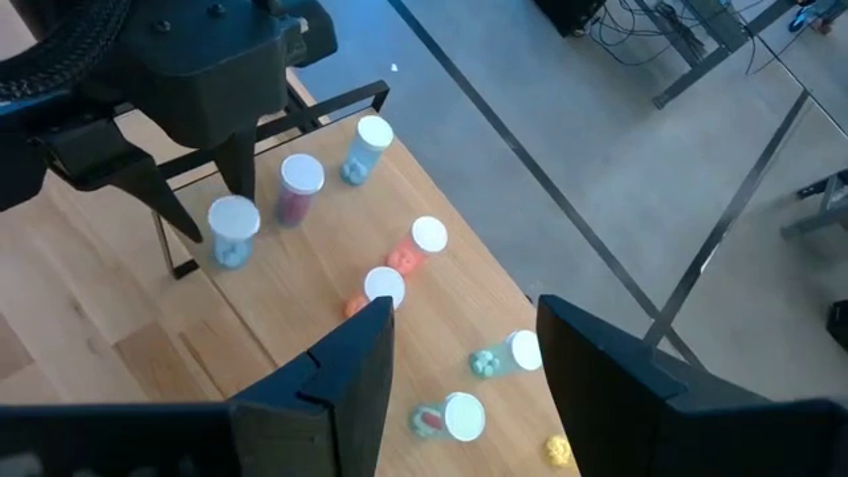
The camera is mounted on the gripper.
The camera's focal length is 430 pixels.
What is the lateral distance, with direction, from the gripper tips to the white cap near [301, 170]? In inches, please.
left 3.7 inches
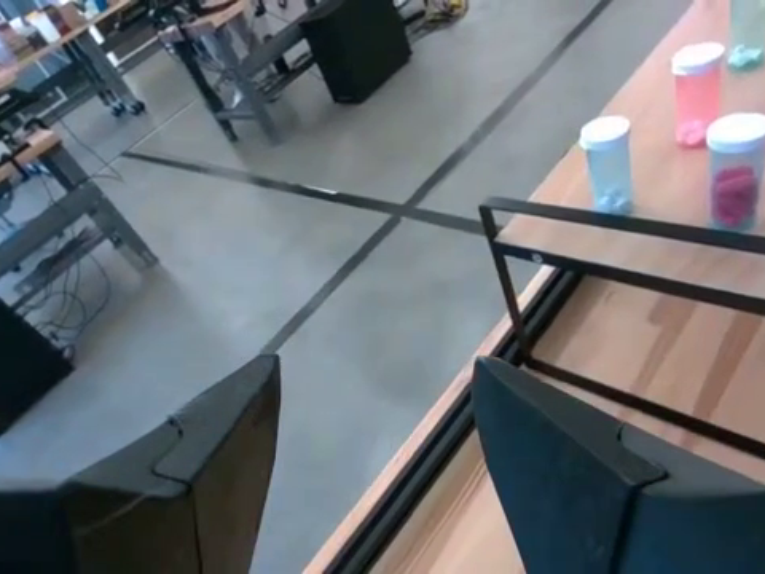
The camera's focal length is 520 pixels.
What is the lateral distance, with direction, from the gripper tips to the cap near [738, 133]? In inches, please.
right 7.3 inches
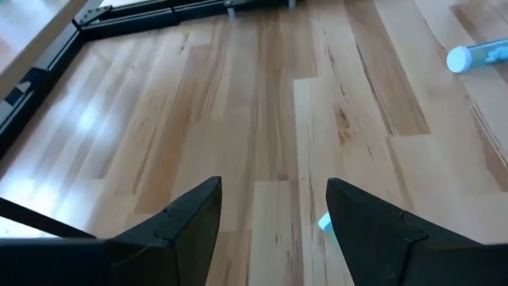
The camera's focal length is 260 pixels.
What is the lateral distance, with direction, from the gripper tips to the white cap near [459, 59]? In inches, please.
right 8.3 inches
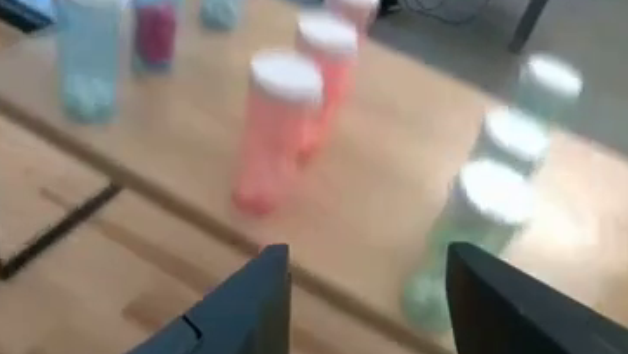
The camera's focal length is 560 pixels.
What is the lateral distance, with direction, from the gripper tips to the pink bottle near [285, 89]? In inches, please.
left 1.0 inches
